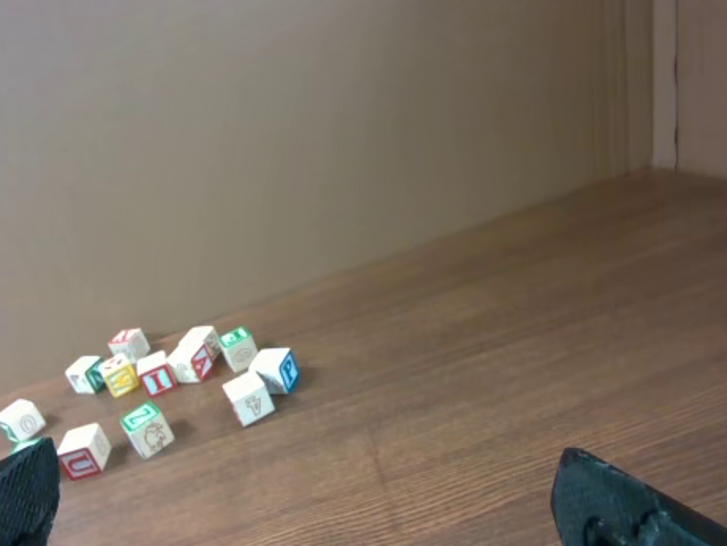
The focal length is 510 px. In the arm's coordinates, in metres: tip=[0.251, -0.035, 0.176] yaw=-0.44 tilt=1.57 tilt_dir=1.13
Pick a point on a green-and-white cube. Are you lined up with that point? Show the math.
Green-and-white cube: at (236, 341)
Spot straight below the gripper: below the image
Gap right in the image ≈ -0.123 m
Gap up in the image ≈ 0.361 m
Image right, in the arm's axes = (cos(yaw), sin(yaw)) = (cos(-0.44), sin(-0.44)) = (0.905, -0.426)
Image up, in the arm's axes = (-sin(yaw), cos(yaw)) = (0.426, 0.905)
Move = gap right · image right + gap up · image up = -0.123 · (0.905, -0.426) + 0.361 · (0.426, 0.905) = (0.042, 0.379) m
Target = tip + move = (0.251, -0.035) + (0.042, 0.379) = (0.293, 0.344) m
Distance to move = √(0.042² + 0.379²) = 0.381 m
Lined up (within 0.02 m)? 0.381 ≥ 0.02, so no
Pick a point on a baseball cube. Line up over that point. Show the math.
Baseball cube: at (144, 424)
Spot straight below the gripper: below the image
Gap right in the image ≈ -0.193 m
Gap up in the image ≈ 0.266 m
Image right, in the arm's axes = (cos(yaw), sin(yaw)) = (cos(-0.44), sin(-0.44)) = (0.905, -0.426)
Image up, in the arm's axes = (-sin(yaw), cos(yaw)) = (0.426, 0.905)
Move = gap right · image right + gap up · image up = -0.193 · (0.905, -0.426) + 0.266 · (0.426, 0.905) = (-0.061, 0.323) m
Target = tip + move = (0.251, -0.035) + (-0.061, 0.323) = (0.190, 0.288) m
Distance to move = √((-0.061)² + 0.323²) = 0.329 m
Lined up already (within 0.02 m)? 0.329 ≥ 0.02, so no
